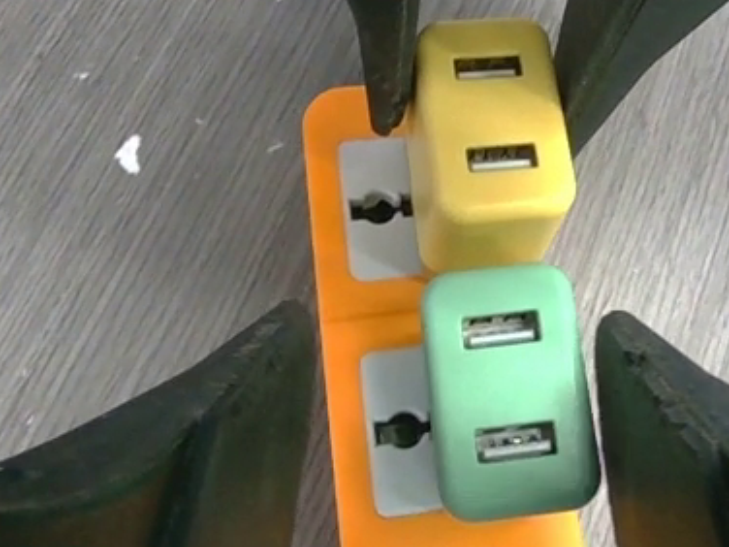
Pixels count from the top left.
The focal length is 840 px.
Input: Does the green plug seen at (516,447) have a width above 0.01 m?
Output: Yes
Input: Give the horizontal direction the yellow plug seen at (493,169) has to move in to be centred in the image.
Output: Left
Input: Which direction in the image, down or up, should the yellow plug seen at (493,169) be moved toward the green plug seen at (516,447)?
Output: Down
